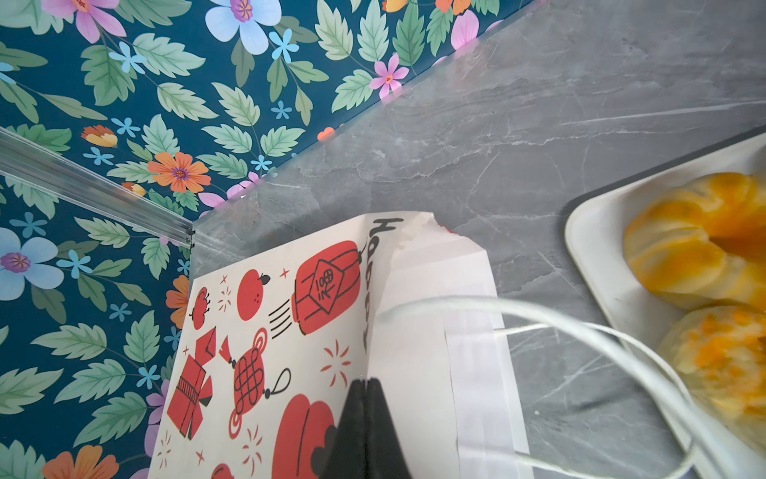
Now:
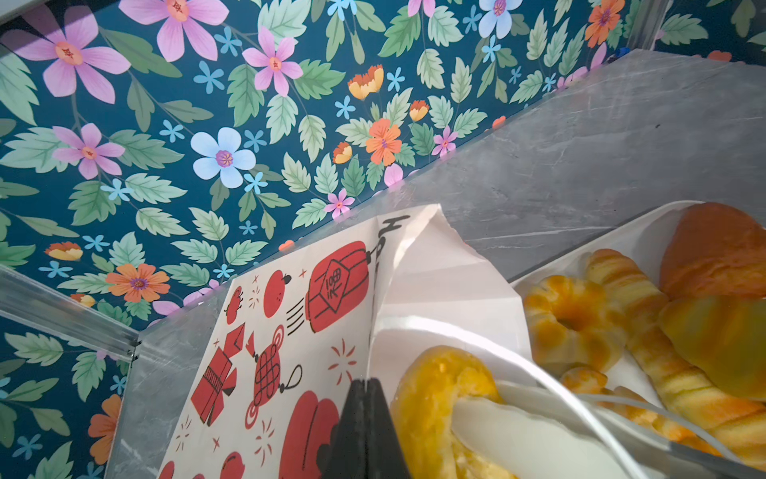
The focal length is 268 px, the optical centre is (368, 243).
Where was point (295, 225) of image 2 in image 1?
[334, 108]
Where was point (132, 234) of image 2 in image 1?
[159, 117]
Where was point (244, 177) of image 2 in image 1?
[270, 38]
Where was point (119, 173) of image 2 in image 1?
[123, 33]
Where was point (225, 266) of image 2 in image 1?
[262, 157]
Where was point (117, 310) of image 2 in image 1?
[167, 200]
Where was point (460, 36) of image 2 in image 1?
out of view
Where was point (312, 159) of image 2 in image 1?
[355, 6]
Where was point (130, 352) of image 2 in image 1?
[188, 239]
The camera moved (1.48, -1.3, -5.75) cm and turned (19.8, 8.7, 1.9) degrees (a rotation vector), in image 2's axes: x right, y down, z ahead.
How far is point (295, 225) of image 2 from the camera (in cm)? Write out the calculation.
Same point in image 1: (334, 108)
Lens distortion: small, but non-square pixels can throw off triangulation
Depth: about 52.3 cm
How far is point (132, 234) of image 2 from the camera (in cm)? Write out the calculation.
Same point in image 1: (159, 117)
Lens distortion: small, but non-square pixels can throw off triangulation
Depth: about 42.0 cm
